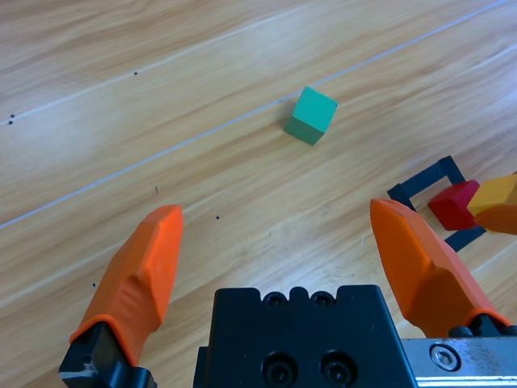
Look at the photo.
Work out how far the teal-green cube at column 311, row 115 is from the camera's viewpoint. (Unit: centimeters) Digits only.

33.1

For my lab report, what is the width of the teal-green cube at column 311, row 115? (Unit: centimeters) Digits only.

4.1

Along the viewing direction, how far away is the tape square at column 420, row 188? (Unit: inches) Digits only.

15.0

